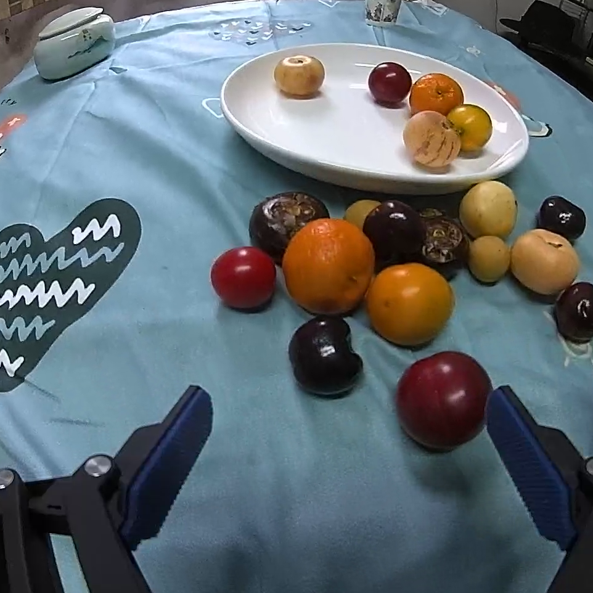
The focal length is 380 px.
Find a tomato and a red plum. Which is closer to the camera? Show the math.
Tomato: at (243, 277), depth ~ 17.1 cm
Red plum: at (444, 399), depth ~ 13.2 cm
Depths: 13.2 < 17.1
Closer to the camera: red plum
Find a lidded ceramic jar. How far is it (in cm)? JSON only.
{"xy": [75, 45], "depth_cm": 34.4}
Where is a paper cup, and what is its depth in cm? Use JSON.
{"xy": [383, 3], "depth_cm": 49.9}
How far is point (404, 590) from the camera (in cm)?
10.5
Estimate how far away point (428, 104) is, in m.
0.28
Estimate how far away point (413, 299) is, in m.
0.16
